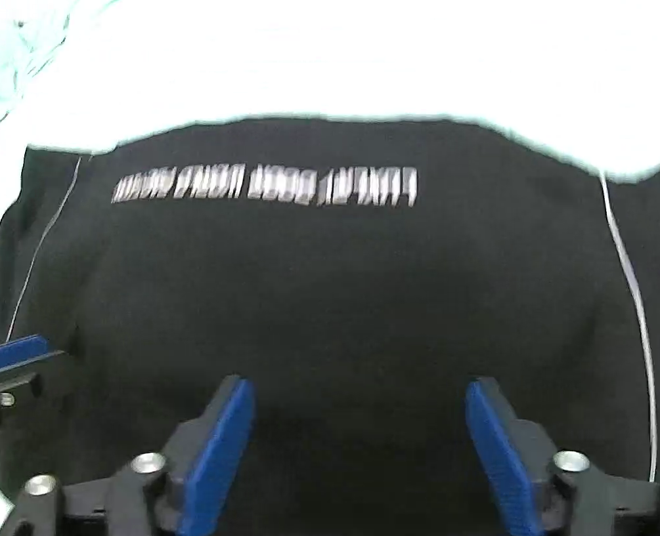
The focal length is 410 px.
The vector from the surface at (304, 71) to the mint green quilt @ (429, 37) has a length of 11.5 centimeters.
Looking through the camera, the mint green quilt @ (429, 37) is about 30.8 centimeters away.
Between the surface at (209, 100) and the surface at (601, 232), the more distant from the lens is the surface at (209, 100).
Of the surface at (642, 76) and the surface at (217, 58), the one sitting further away is the surface at (217, 58).
